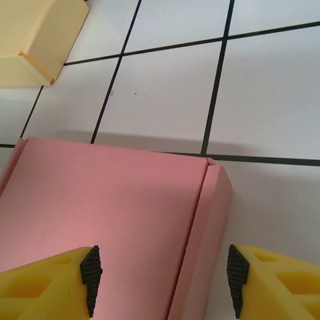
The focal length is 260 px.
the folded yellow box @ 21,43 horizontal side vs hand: left
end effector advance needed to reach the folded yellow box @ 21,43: 21 centimeters
